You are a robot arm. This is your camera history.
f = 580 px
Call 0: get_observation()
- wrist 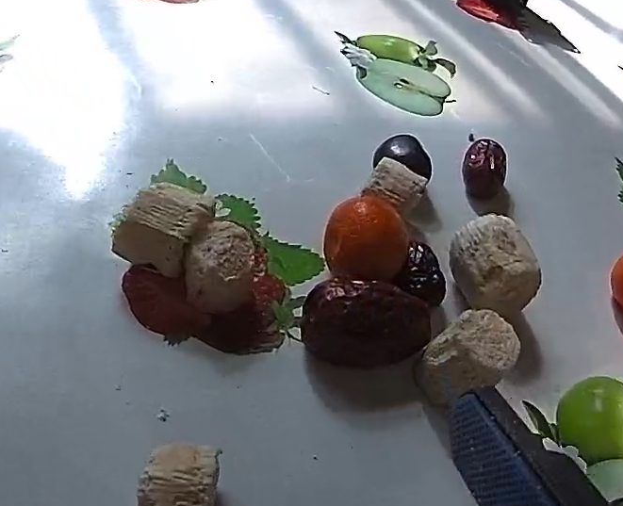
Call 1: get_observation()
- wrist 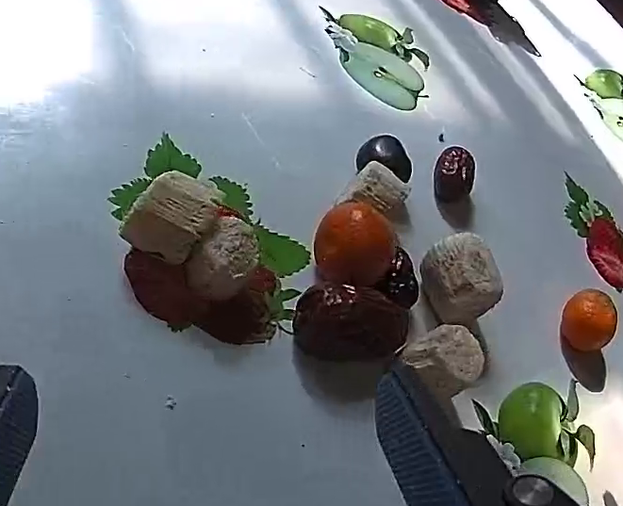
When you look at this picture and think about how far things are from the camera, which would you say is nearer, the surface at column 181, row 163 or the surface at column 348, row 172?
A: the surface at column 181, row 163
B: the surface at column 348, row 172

A

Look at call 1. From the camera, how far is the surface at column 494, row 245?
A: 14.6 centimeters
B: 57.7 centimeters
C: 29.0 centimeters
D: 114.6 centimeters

C

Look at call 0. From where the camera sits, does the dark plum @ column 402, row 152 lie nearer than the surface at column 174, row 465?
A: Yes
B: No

B

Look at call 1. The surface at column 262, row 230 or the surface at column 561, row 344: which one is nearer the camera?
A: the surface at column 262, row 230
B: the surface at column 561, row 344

A

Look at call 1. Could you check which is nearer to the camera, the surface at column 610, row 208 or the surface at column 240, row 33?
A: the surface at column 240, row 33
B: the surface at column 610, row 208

A

